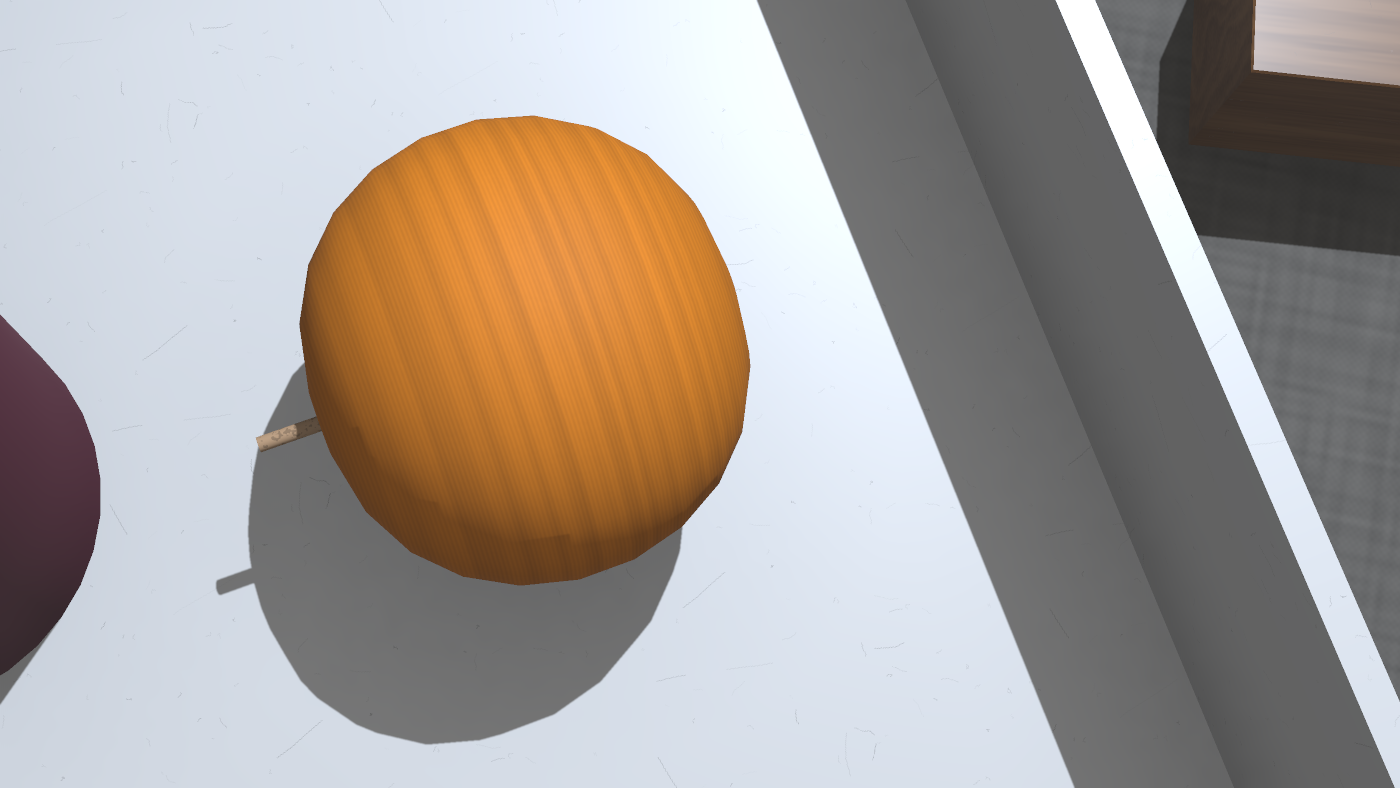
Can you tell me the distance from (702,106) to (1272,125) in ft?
0.339

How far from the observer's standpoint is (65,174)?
39.7 centimetres

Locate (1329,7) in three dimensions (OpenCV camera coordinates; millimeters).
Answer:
(108, -66, 382)

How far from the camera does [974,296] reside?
404 mm

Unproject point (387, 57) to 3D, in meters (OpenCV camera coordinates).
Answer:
(-0.057, -0.061, 0.406)

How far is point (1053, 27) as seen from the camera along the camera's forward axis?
13.55 inches

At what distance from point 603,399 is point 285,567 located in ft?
0.293

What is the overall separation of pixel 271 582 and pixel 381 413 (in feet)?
0.229

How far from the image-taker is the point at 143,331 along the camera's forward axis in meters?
0.392

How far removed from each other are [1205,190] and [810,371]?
0.273 feet

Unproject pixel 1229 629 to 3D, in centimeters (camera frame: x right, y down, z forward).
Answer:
(8.6, 3.8, 36.1)

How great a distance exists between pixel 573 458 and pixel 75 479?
3.66 inches

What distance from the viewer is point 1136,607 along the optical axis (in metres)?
0.393

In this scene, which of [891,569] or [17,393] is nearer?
[17,393]

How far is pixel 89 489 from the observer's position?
376mm

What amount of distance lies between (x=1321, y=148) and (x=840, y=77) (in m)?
0.090

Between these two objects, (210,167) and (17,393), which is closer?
(17,393)

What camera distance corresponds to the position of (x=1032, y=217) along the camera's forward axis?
15.22 inches

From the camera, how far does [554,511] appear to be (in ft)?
1.081

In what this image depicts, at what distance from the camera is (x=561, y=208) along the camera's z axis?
327mm
